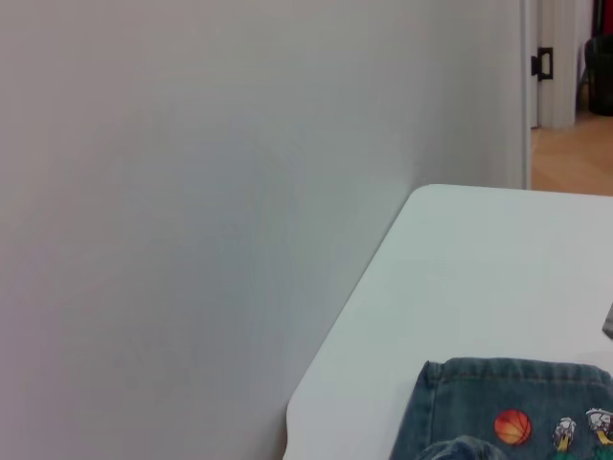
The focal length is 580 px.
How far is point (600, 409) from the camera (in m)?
0.489
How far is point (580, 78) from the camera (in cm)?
266.1
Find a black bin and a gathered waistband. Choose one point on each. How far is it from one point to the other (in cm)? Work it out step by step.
Black bin: pixel (599, 48), depth ≈ 252.5 cm
Gathered waistband: pixel (456, 369), depth ≈ 55.4 cm
Difference across the image ≈ 145.7 cm
Depth difference = 252.5 − 55.4 = 197.1 cm
Distance = √(difference across the image² + depth difference²) = √(145.7² + 197.1²) = 245.1 cm
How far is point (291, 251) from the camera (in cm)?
55.2
